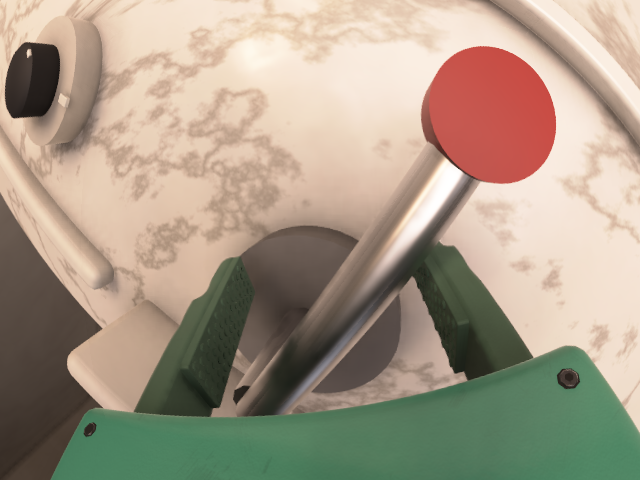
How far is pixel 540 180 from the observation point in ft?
0.438

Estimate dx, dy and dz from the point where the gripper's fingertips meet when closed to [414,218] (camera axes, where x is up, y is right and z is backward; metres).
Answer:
(0.012, 0.021, 0.075)

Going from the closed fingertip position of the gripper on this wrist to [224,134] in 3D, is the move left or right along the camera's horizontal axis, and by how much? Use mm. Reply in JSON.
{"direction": "left", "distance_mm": 59}

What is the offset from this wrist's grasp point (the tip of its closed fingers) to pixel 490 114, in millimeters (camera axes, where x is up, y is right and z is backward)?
(36, 38, 87)

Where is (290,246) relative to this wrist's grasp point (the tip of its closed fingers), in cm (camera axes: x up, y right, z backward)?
(0.3, -1.7, -1.2)

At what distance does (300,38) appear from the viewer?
14.2 cm

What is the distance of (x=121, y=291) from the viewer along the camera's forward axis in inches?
9.36

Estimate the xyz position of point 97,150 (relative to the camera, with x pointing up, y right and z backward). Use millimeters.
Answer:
(74, -185, -199)

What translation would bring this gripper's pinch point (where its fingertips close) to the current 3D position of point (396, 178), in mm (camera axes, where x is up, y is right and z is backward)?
(39, 38, -8)

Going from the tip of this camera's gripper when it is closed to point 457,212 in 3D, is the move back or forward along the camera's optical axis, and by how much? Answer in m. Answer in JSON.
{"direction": "back", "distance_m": 0.074}

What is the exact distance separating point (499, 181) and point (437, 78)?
0.092ft

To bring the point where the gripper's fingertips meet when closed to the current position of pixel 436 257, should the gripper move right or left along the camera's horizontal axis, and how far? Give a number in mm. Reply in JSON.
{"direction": "right", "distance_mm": 37}

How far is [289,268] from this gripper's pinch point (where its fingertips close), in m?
0.026

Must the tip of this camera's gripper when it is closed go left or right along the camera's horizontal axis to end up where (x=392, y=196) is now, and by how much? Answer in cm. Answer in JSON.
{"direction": "right", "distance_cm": 1.7}

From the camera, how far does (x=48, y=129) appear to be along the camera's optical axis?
17.4 cm

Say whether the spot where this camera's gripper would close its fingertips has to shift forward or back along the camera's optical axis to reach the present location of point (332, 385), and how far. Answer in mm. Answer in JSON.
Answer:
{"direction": "forward", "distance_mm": 36}

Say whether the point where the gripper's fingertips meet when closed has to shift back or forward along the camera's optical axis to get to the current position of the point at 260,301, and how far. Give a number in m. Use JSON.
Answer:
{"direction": "forward", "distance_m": 0.028}

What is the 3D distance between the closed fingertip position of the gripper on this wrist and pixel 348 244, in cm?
1.8

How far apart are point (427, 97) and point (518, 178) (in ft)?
0.096

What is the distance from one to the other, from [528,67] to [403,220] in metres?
0.052
